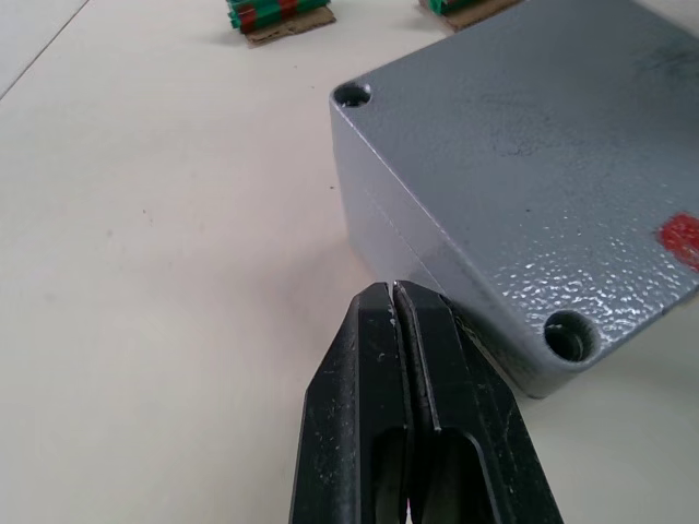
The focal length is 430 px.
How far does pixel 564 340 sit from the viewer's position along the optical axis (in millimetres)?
72

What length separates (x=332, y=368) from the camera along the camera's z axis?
0.069 metres

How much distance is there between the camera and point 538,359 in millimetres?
70

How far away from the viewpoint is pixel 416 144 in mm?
84

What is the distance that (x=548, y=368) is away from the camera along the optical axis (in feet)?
0.228

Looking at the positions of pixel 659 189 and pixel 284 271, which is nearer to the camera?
pixel 659 189

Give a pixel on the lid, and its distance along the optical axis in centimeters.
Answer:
(546, 164), 8.0 centimeters

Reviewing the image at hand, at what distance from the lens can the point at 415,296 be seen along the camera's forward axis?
3.40 inches

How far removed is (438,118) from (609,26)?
4.5cm

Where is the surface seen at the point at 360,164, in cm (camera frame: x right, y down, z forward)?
(0.3, -2.1, 9.3)

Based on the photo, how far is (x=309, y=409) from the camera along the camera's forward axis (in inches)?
2.44

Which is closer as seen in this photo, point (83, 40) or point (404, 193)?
point (404, 193)

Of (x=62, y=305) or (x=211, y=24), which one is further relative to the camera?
(x=211, y=24)

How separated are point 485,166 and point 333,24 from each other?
154 mm

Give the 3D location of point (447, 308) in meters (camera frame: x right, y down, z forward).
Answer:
(0.019, 0.009, 0.082)

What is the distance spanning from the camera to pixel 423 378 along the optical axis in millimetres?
66

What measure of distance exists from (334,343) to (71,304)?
0.349ft

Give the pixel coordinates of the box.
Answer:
(377, 234)

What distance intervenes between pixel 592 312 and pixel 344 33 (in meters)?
0.174
